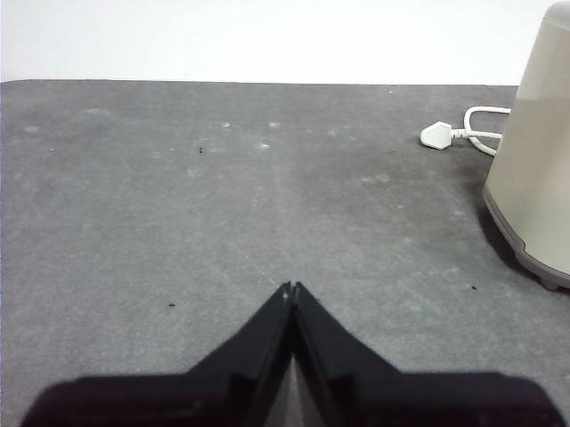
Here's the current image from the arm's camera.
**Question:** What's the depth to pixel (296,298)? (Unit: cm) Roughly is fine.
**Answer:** 12 cm.

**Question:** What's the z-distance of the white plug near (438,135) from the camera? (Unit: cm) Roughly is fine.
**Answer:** 50 cm.

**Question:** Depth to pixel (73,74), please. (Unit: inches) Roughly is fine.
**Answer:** 27 in.

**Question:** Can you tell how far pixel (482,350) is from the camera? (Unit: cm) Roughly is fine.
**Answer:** 25 cm.

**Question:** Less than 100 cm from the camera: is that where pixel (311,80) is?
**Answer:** Yes.

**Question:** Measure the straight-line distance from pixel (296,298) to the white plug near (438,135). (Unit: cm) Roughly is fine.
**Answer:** 44 cm.

